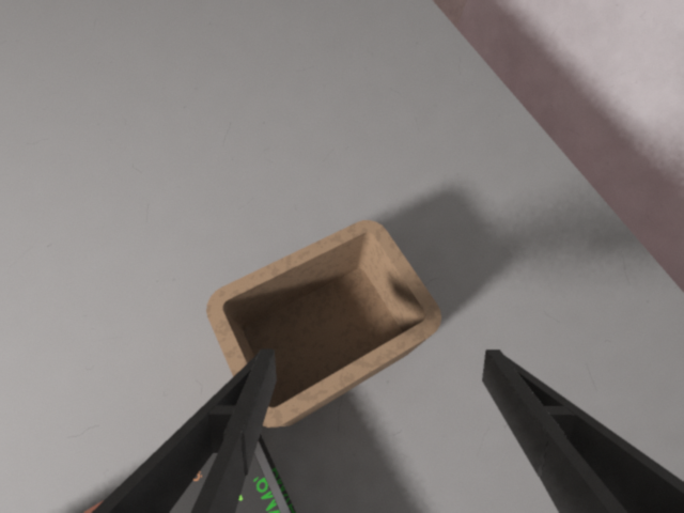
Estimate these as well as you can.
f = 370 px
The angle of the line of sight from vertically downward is 25°.
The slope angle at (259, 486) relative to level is 0°.
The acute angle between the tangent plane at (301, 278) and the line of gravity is 0°.
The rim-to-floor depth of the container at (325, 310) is 0.042 m.
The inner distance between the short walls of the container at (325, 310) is 0.070 m.
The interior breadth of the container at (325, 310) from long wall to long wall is 0.045 m.
